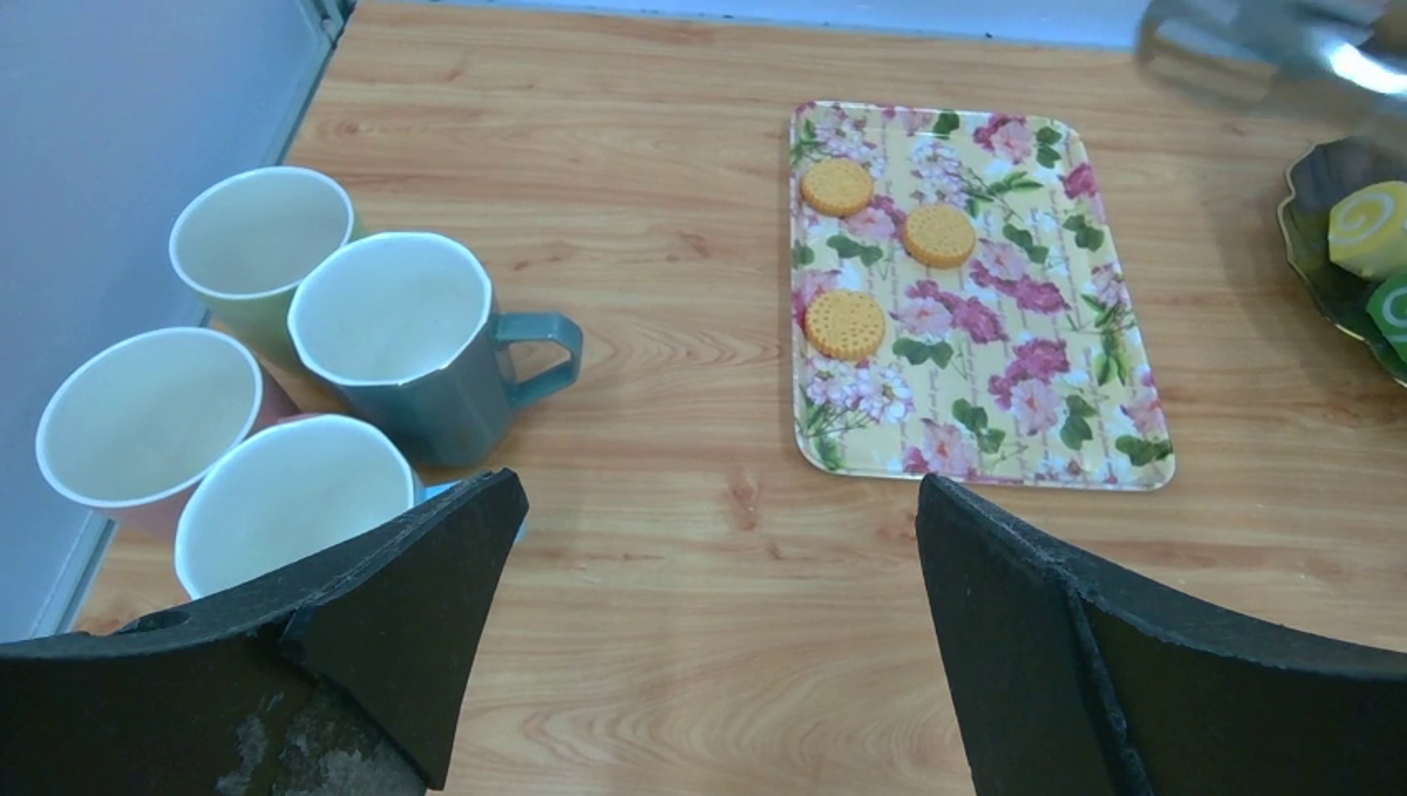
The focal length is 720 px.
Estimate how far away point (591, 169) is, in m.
0.500
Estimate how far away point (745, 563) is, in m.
0.372
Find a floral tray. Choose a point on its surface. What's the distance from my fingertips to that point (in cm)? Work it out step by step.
Where the fingertips would meet: at (709, 489), depth ≈ 14.9 cm
Floral tray: at (1004, 390), depth ≈ 42.4 cm
Forward = object depth - fingertip depth = 42.4 - 14.9 = 27.5 cm
Right of the fingertips ≈ 17.2 cm
Down from the fingertips ≈ -2.6 cm
Distance = √(forward² + right² + down²) = √(27.5² + 17.2² + (-2.6)²) = 32.5 cm
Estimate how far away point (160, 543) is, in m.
0.359
